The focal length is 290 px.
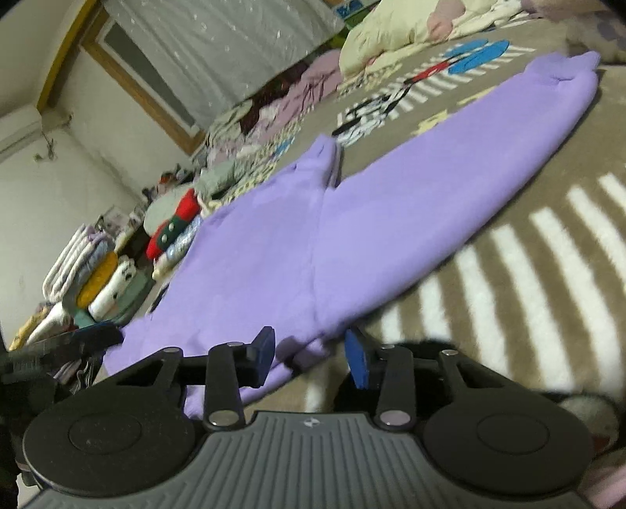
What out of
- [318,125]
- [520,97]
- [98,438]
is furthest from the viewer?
[318,125]

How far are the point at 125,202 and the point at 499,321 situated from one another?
2690 mm

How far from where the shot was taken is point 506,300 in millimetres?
104

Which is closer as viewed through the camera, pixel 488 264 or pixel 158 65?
pixel 488 264

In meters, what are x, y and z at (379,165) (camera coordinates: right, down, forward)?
(0.058, -0.083, 0.227)

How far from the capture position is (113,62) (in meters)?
1.48

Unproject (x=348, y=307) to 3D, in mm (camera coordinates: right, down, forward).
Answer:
(21, 22, 154)

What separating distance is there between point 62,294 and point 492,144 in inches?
34.61

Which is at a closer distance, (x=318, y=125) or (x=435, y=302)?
(x=435, y=302)

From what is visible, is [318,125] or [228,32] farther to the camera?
[228,32]

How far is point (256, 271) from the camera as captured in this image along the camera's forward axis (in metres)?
0.28

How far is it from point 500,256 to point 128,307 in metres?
0.83

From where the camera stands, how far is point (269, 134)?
4.335ft

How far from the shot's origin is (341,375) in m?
0.14

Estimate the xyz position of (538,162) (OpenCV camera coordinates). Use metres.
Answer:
(0.130, -0.058, 0.120)

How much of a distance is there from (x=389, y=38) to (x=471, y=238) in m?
0.92

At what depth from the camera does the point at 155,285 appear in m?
0.71

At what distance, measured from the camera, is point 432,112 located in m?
0.28

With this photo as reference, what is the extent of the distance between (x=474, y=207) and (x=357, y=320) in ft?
0.29

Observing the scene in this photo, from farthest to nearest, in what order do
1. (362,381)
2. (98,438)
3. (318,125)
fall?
(318,125) → (362,381) → (98,438)

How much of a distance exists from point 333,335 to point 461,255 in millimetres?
81

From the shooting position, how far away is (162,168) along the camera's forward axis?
206.2 centimetres

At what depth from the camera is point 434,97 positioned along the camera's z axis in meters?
0.31
